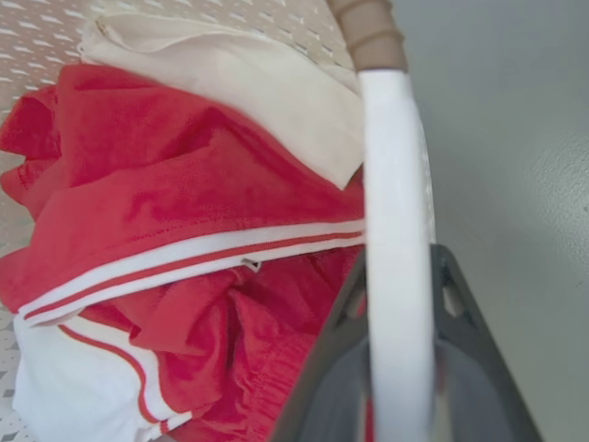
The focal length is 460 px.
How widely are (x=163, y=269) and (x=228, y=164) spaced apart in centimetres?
4.9

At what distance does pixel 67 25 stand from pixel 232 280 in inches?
4.96

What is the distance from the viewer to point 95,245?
0.630ft

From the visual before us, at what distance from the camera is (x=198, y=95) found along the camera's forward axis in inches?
8.21

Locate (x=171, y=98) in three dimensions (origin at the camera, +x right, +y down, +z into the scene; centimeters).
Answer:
(-5.0, -5.1, 20.5)

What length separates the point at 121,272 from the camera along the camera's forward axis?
18.9 cm

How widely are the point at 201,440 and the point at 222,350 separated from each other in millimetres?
44

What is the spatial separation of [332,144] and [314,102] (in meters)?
0.020

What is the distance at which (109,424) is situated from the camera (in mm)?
214

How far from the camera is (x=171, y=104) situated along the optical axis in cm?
20.4

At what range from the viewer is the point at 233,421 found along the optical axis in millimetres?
201

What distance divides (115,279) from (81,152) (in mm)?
53

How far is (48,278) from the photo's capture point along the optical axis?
204 millimetres

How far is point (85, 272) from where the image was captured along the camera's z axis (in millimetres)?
195

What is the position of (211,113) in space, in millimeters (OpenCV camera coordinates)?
(-34, -46, 206)

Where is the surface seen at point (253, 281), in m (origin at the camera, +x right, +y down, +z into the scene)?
(-0.016, 0.025, 0.199)

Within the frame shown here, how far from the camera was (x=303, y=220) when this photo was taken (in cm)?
19.3

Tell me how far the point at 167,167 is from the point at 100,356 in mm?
90
